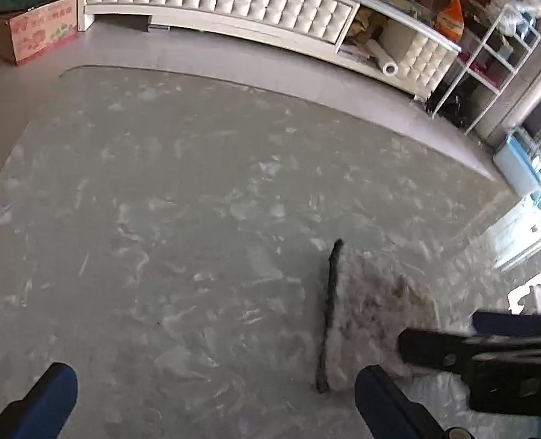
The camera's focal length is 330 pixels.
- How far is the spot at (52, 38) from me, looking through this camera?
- About 945 mm
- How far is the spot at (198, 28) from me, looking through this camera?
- About 1214 mm
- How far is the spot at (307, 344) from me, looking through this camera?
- About 187 mm
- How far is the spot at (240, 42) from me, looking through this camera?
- About 1319 mm
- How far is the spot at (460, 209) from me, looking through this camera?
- About 341 mm
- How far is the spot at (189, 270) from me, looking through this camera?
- About 188 mm
